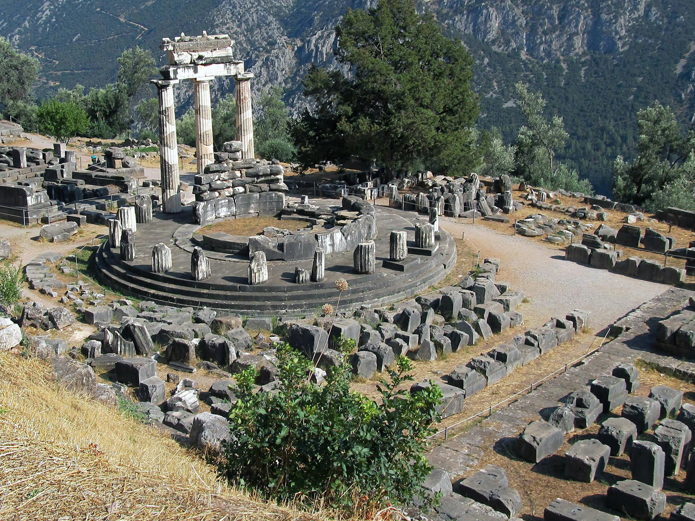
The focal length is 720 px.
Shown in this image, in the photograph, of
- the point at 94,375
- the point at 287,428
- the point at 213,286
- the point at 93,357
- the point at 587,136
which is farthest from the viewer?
the point at 587,136

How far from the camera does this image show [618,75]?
7811 centimetres

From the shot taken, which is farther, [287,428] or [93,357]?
[93,357]

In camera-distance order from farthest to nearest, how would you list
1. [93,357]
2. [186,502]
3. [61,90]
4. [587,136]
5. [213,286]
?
[587,136] → [61,90] → [213,286] → [93,357] → [186,502]

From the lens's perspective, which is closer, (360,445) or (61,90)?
(360,445)

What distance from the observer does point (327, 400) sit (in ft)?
26.4

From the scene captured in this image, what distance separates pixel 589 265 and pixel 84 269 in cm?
1715

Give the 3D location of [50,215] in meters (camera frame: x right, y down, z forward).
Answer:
(-12.01, -1.82, 28.31)

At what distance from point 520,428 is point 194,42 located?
22.5 metres

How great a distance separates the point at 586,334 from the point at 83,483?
16.1 metres

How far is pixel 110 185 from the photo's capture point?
33122 mm

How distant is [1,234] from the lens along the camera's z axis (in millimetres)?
25936

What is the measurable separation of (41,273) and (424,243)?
39.7 feet

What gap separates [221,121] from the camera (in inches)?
1876

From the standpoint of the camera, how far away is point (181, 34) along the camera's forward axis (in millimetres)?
33056

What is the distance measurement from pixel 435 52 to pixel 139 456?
30211 millimetres

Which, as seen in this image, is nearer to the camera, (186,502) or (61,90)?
(186,502)

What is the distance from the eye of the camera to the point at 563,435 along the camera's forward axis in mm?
13724

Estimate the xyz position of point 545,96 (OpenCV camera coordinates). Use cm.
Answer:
(2123, -1774, 7947)

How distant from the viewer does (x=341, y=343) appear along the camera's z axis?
858 cm

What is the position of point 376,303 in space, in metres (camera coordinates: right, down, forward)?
(0.79, 1.21, 20.51)

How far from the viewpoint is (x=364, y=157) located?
34733 mm

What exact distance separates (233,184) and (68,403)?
18985 millimetres
